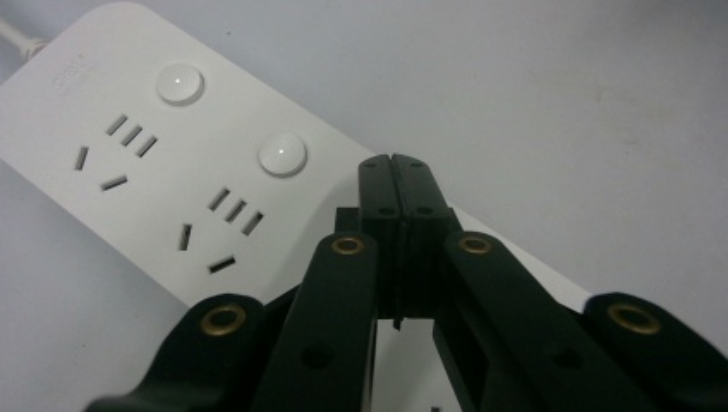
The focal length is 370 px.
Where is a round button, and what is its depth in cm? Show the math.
Location: (181, 81)
Edge pixels: (157, 84), (203, 84)
Size in the image = 203 - 157 = 46 px
True size: about 1.5 cm
Depth = focal length * true size / size in the image = 370 * 1.5 / 46 = 12.1 cm
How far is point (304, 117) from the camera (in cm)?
12.0
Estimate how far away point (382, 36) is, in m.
0.17
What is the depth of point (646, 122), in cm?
15.8
